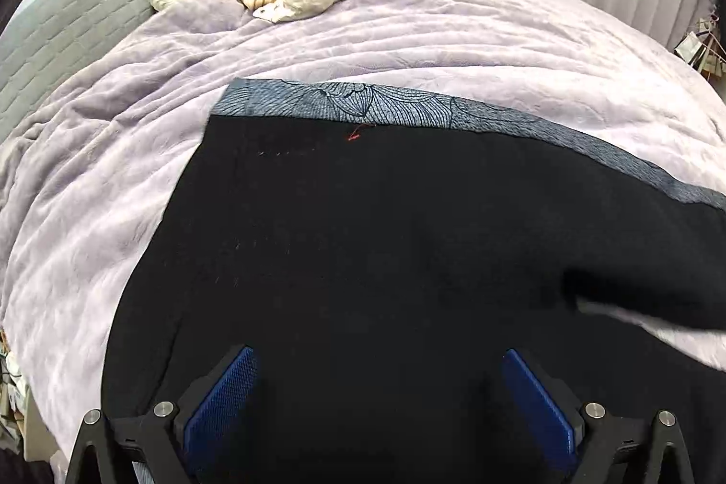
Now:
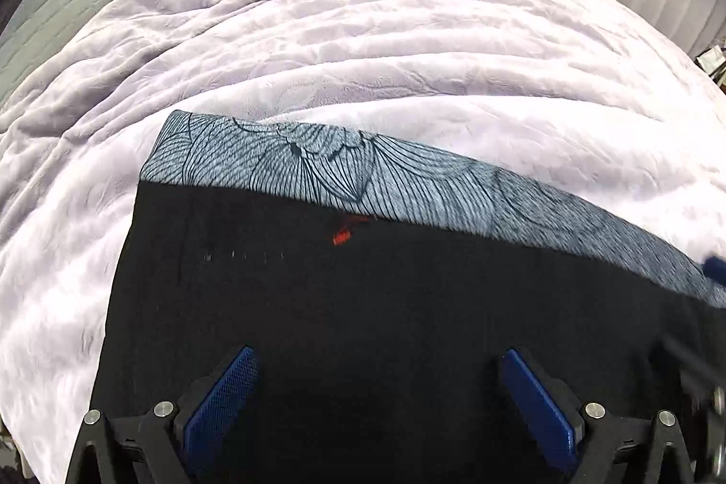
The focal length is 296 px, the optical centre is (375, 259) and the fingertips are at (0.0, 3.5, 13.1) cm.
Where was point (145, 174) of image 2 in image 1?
[215, 110]
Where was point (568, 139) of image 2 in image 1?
[513, 85]
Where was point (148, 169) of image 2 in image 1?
[218, 107]
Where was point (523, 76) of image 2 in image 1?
[480, 55]
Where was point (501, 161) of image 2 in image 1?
[458, 95]
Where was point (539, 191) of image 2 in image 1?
[485, 106]
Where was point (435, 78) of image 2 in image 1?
[414, 61]
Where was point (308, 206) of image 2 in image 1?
[330, 123]
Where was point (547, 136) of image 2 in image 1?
[494, 84]
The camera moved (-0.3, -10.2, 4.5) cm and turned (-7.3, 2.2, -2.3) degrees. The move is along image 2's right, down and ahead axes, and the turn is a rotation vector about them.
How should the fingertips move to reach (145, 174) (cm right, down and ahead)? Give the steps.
Same point in image 1: (215, 110)
Lens distortion: too large to triangulate
Estimated depth ≈ 14.0 cm
Right of the camera ≈ -14.6 cm
Down from the camera ≈ -5.4 cm
Offset = (right, down, depth) − fingertips = (-14.6, -5.4, 14.0) − (0.0, 3.5, 13.1) = (-14.6, -8.9, 0.9) cm
Is that point where the fingertips would close? no
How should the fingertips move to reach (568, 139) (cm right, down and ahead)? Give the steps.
Same point in image 1: (513, 85)
Lens distortion: too large to triangulate
Estimated depth ≈ 15.0 cm
Right of the camera ≈ 12.5 cm
Down from the camera ≈ -7.8 cm
Offset = (right, down, depth) − fingertips = (12.5, -7.8, 15.0) − (0.0, 3.5, 13.1) = (12.5, -11.3, 1.9) cm
Is that point where the fingertips would close? no
